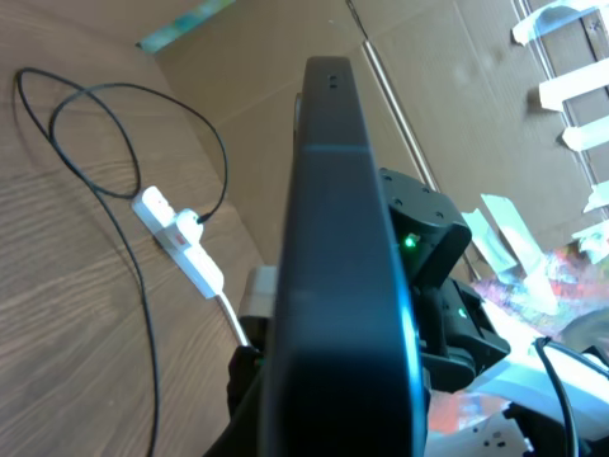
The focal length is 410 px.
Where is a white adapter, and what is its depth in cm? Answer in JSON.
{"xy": [176, 229], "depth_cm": 62.0}
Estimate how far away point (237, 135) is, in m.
0.98
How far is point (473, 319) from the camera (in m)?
0.29
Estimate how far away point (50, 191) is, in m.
0.48
